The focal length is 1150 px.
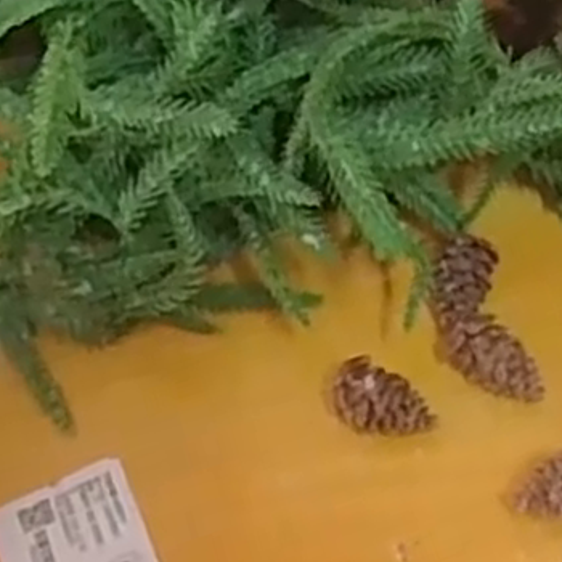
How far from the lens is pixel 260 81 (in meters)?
0.394

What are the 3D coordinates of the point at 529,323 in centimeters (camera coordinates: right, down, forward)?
(9.1, 1.5, 42.0)

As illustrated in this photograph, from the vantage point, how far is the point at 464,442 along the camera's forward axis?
0.402m

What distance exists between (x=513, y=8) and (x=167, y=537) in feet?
0.791

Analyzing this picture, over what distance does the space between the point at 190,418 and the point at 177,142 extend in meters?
0.101

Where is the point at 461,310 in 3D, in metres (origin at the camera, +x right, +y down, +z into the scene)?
(0.064, 0.010, 0.409)

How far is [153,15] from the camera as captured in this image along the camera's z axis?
1.328 feet

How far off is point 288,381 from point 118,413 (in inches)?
2.46

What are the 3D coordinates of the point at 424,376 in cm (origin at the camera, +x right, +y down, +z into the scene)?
(5.1, 3.4, 41.3)

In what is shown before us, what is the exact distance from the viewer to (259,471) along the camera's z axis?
40.5 cm

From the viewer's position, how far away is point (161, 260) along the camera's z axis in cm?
39.6

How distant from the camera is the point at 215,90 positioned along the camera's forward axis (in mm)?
391

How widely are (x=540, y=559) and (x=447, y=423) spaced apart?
0.182ft

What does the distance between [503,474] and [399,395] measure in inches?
1.77

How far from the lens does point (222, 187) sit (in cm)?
39.5

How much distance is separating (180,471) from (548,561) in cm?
12.8

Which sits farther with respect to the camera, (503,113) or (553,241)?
(553,241)

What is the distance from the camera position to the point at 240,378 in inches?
16.63

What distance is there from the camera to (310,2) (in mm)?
416

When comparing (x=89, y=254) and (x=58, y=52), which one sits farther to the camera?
(x=89, y=254)

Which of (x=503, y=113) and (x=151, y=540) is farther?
(x=151, y=540)
